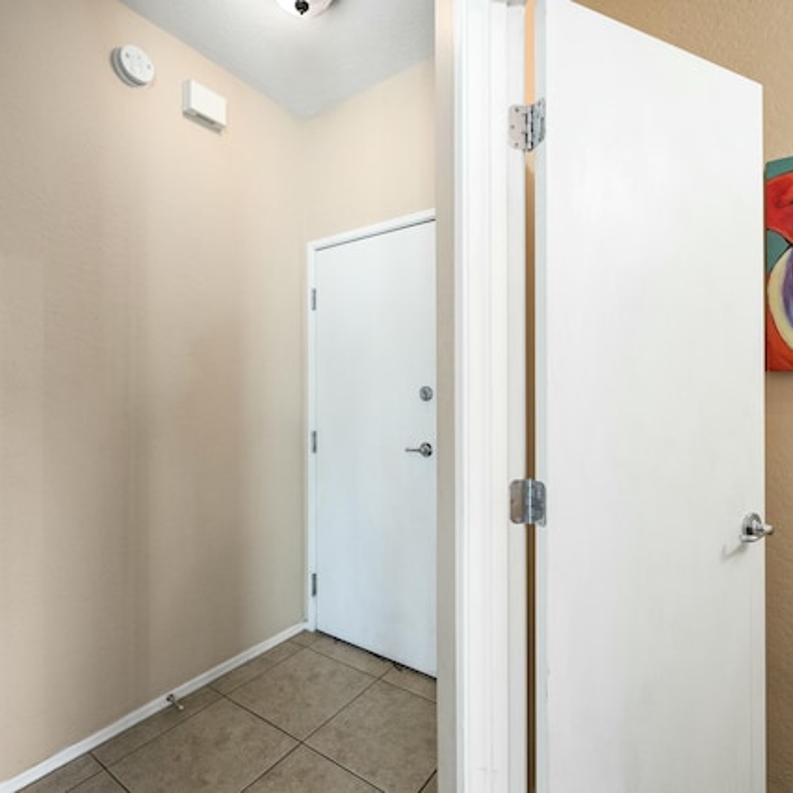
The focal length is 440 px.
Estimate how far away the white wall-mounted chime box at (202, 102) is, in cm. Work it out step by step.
Edge pixels: (182, 95), (227, 116)
True span ≈ 21.0 cm
Apparent span = √((227 − 182)² + (116 − 95)²) = 50 px
Distance = focal length × true span / apparent span = 440 × 21.0 / 50 = 184.8 cm
